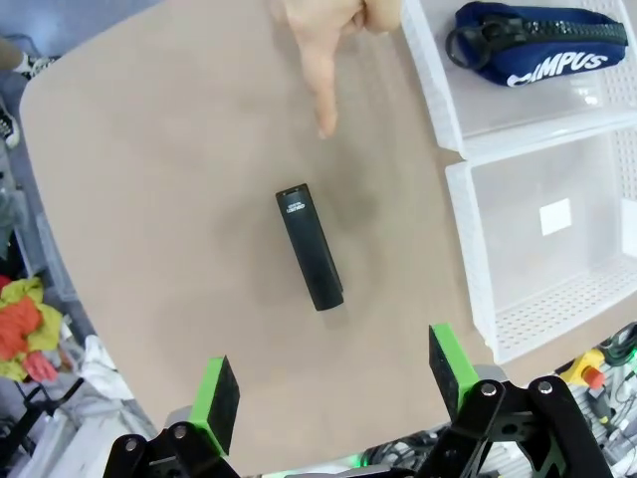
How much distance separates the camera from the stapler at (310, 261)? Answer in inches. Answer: 12.6 inches
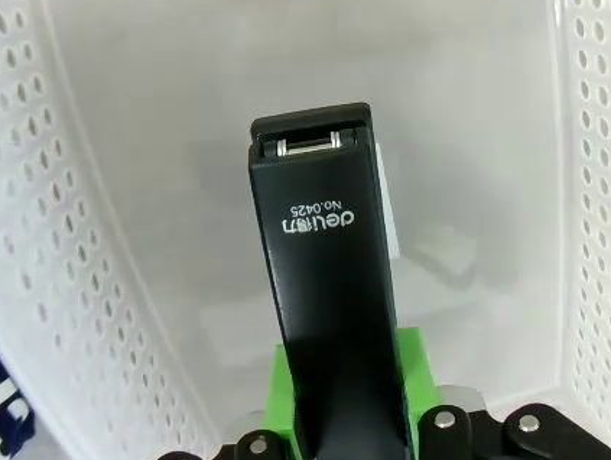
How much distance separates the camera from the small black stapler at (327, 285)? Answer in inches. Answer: 4.6 inches
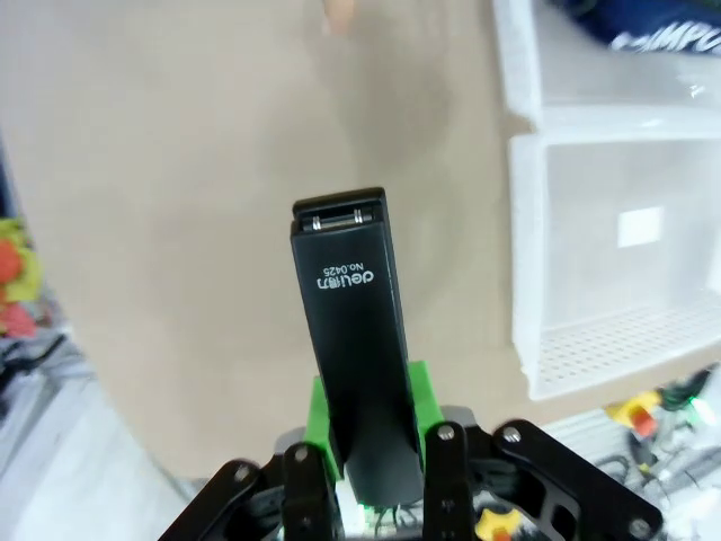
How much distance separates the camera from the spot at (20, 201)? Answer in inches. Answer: 11.3 inches
